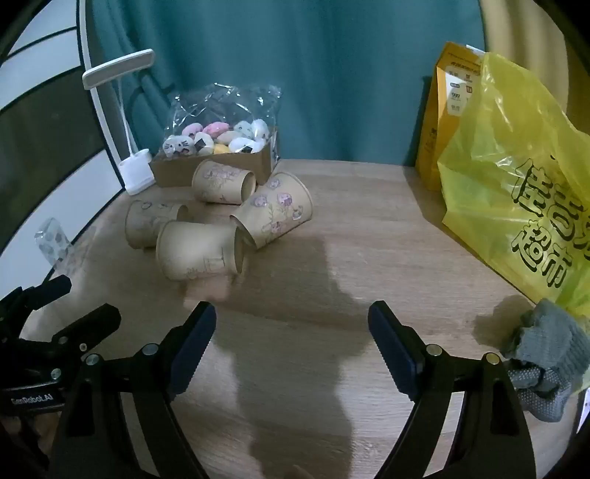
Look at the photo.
Of the spot at pixel (x=211, y=398) and the spot at pixel (x=283, y=308), nearest the camera position is the spot at pixel (x=211, y=398).
The Euclidean distance from the spot at pixel (x=298, y=285) to the spot at pixel (x=269, y=400) measures 11.9 cm.
The spot at pixel (x=279, y=252) appears at a camera distance of 26.8 cm.
